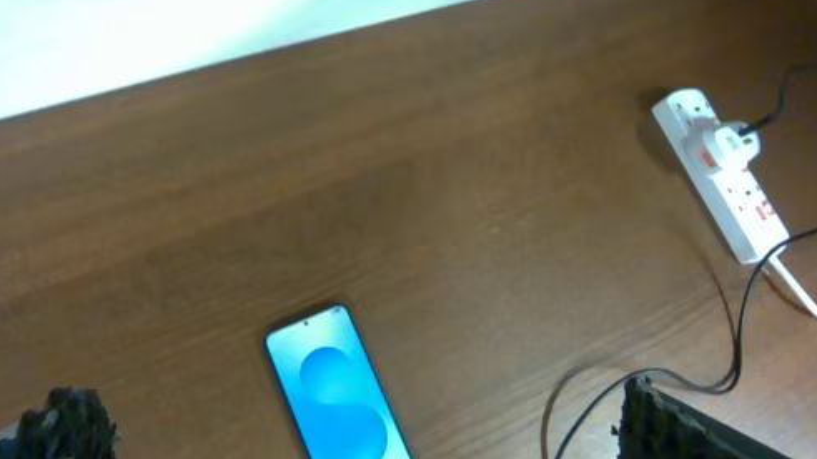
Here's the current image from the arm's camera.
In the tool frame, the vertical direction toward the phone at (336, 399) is down.
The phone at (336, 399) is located 357 mm from the end effector's fingertips.
